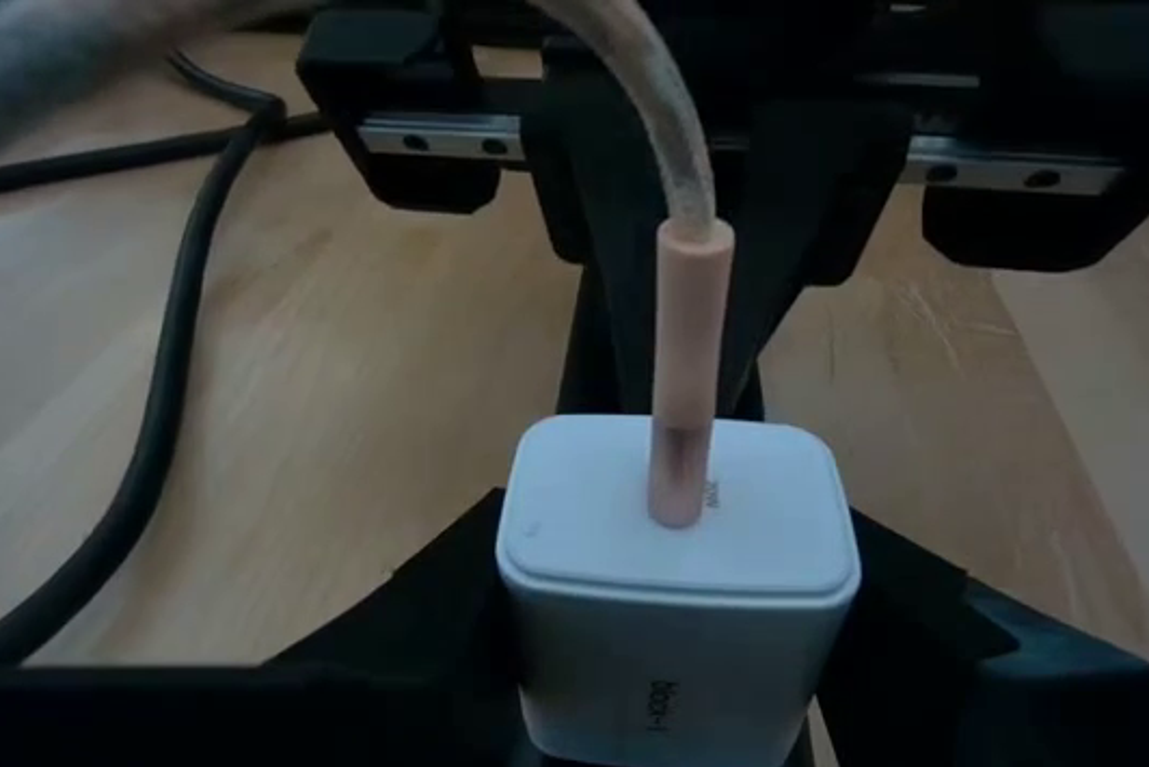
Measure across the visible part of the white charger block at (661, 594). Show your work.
Physical size ~ 3.7 cm
Endpoints: (508, 588), (849, 603)
Size in pixels = sqrt((849 - 508)**2 + (603 - 588)**2) = 341 px
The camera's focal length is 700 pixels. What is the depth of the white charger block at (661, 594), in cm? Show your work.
Distance = focal length * physical size / size in pixels = 700 * 3.7 / 341 = 7.6 cm
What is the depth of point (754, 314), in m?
0.135
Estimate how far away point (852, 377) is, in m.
0.241
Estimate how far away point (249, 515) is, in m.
0.189
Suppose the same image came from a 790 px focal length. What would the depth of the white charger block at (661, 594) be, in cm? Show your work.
Distance = focal length * physical size / size in pixels = 790 * 3.7 / 341 = 8.6 cm
